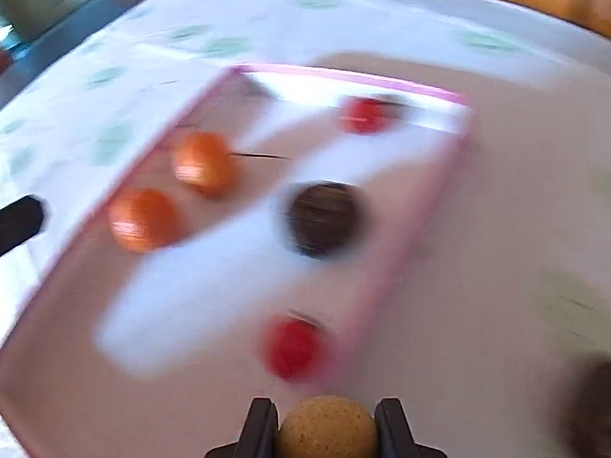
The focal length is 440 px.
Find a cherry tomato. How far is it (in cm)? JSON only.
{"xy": [296, 348], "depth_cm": 18.6}
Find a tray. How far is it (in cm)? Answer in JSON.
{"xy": [131, 367], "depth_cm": 22.2}
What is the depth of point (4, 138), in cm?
46.4
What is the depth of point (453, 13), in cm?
35.0
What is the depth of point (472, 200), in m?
0.24
